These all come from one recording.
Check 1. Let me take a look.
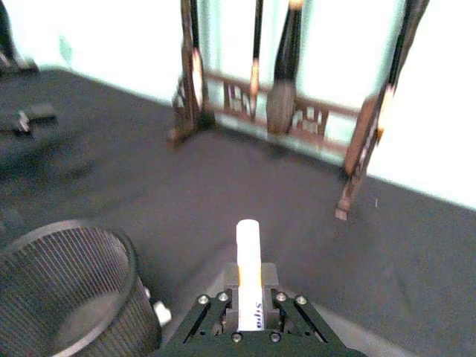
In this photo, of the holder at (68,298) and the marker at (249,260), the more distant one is the holder.
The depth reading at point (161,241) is 11.9 in.
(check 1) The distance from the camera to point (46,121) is 11.4 in.
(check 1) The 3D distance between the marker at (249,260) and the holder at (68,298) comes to 6.4 in.
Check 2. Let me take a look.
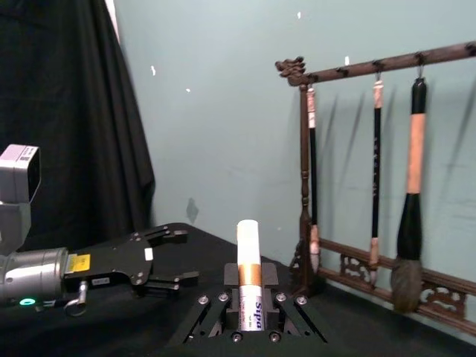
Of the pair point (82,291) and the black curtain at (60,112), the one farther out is the black curtain at (60,112).
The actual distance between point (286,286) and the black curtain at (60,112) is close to 31.2 in.
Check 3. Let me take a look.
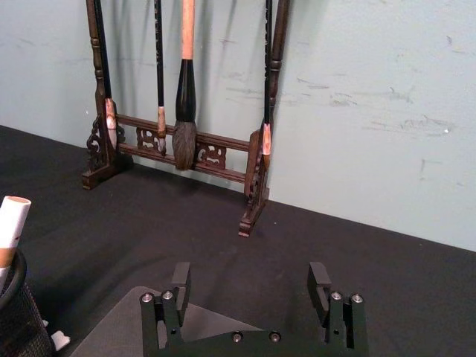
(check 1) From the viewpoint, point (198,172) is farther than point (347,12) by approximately 3.2 in.
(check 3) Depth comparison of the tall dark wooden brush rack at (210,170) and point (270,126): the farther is the tall dark wooden brush rack at (210,170).
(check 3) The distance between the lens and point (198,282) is 11.8 in.
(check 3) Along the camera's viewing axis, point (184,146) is 14.5 in out.
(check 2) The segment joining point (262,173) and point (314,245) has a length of 8.3 in.
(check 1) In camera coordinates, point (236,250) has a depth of 11.6 in.
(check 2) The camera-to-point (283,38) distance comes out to 19.2 in.
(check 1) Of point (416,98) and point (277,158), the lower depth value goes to point (416,98).
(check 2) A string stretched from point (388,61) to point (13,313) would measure 25.3 in.
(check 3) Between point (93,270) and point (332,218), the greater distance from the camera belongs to point (332,218).
